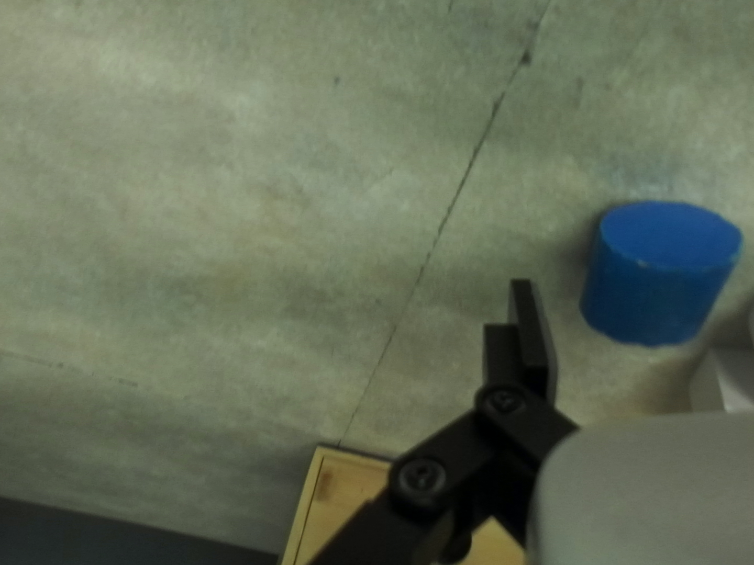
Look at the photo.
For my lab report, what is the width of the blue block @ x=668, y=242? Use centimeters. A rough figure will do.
4 cm
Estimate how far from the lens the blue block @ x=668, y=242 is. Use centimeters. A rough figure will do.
17 cm
